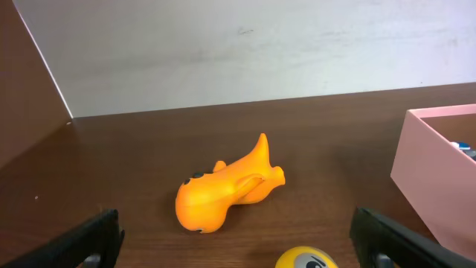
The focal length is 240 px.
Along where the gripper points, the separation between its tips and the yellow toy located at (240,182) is 15.8 cm.
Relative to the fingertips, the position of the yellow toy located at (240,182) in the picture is higher.
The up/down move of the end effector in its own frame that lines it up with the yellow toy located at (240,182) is 10.2 cm down.
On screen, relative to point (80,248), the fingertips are higher.
